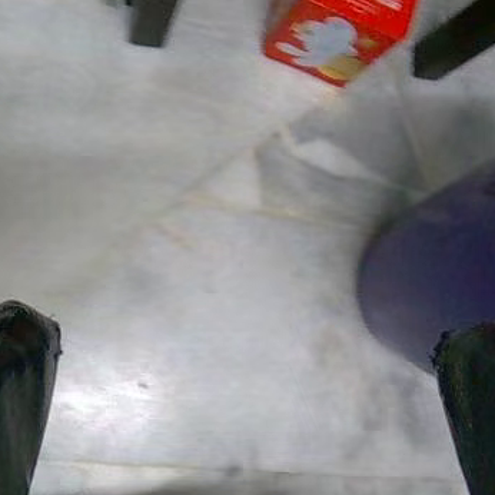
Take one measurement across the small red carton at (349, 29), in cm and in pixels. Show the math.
Actual span ≈ 14.1 cm
Edge pixels: (268, 29), (407, 29)
Span in the image = 407 - 268 = 139 px
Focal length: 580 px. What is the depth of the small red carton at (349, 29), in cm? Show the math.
Distance = focal length · actual span / span in the image = 580 · 14.1 / 139 = 58.8 cm
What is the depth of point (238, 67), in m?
0.647
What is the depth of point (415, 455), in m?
0.723
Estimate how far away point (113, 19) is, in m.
0.612
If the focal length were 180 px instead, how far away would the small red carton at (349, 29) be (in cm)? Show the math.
Distance = focal length · actual span / span in the image = 180 · 14.1 / 139 = 18.3 cm
